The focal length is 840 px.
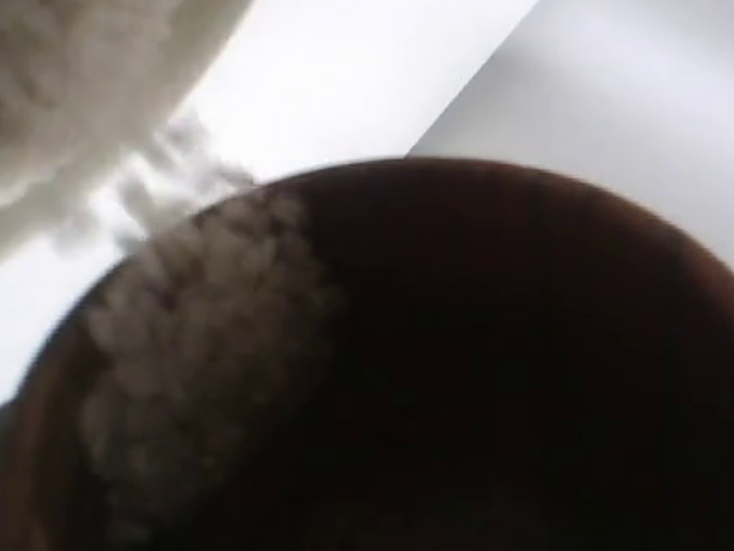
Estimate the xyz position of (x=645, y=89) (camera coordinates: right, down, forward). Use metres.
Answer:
(0.164, -0.109, 0.481)

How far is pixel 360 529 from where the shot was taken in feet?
0.412

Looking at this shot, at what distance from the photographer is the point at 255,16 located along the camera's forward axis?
24.7 centimetres

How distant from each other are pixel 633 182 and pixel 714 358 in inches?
16.20

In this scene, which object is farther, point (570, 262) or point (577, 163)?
point (577, 163)

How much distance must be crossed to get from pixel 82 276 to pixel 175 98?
0.514 feet

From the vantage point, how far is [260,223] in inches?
4.02

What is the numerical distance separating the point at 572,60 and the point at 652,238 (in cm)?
42.8

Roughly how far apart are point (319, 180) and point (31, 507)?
0.048 meters

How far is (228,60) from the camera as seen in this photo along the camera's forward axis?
254 millimetres

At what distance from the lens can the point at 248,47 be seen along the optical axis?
257mm

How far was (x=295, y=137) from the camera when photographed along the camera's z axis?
33.9 centimetres

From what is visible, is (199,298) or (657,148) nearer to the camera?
(199,298)

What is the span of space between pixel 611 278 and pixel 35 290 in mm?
207

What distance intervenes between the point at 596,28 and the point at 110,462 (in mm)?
461

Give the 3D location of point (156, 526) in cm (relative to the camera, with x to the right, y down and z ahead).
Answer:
(-2.3, 2.8, 10.0)

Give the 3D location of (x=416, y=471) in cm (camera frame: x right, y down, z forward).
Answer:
(0.7, 2.9, 12.8)

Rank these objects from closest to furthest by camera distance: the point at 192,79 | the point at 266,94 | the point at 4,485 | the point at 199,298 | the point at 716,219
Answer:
the point at 4,485 → the point at 199,298 → the point at 192,79 → the point at 266,94 → the point at 716,219

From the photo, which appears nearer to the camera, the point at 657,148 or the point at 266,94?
the point at 266,94

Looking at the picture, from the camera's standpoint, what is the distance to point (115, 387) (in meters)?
0.092

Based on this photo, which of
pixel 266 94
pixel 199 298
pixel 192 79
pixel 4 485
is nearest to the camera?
pixel 4 485

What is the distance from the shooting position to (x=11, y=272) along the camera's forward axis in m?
0.242

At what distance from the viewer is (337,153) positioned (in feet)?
1.294
